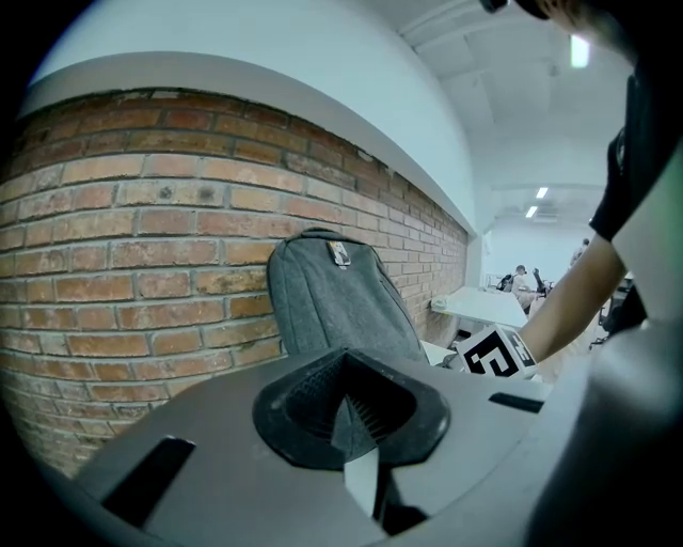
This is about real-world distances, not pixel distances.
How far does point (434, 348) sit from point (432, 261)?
2.047 ft

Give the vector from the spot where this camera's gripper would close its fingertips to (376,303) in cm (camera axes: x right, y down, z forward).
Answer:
(5.3, 1.0, 19.2)

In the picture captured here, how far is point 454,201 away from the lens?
31.35 inches

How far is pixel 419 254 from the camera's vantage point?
829mm

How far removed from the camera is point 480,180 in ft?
5.191

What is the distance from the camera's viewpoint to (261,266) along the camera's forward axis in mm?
335

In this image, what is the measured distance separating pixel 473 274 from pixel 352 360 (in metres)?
2.374

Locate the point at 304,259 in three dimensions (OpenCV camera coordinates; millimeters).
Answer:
(-76, -24, 304)

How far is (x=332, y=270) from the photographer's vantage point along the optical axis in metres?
0.326

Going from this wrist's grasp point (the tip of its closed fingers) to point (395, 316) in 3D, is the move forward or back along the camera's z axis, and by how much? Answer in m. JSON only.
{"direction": "forward", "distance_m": 0.180}

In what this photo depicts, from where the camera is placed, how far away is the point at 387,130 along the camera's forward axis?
361 mm

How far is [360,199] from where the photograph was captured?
510 mm

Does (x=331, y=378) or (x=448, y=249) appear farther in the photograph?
(x=448, y=249)

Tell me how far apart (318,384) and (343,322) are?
0.162 meters

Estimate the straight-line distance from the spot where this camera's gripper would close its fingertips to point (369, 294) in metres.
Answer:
0.210

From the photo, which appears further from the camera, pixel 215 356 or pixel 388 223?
pixel 388 223

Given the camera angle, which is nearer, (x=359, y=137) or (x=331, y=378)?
(x=331, y=378)

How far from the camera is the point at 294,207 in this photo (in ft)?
1.217

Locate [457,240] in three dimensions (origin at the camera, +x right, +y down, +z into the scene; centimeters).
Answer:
(112.6, -30.3, 139.8)

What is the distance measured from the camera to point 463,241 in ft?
5.354

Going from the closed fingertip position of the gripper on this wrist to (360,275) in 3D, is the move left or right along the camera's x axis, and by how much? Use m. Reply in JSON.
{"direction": "right", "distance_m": 0.027}

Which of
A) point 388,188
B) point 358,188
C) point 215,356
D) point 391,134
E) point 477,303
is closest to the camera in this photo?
point 215,356

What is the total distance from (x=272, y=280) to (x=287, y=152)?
32.7 centimetres

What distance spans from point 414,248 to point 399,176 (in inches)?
14.05

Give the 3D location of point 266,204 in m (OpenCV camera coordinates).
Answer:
(-0.176, -0.151, 0.327)

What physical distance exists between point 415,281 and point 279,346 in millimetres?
718

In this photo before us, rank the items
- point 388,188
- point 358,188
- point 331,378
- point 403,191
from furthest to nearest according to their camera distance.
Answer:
1. point 403,191
2. point 388,188
3. point 358,188
4. point 331,378
